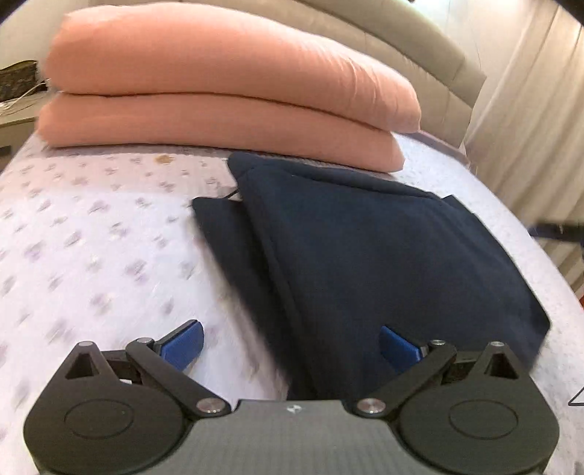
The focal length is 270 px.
- depth reading for the surface at <137, 57> (metres): 0.23
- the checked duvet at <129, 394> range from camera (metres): checked duvet not visible
- nearer of the surface at <517, 190> and the surface at <360, 164>: surface at <360, 164>
- the folded peach duvet at <219, 90> distance from viewpoint (metres): 0.31
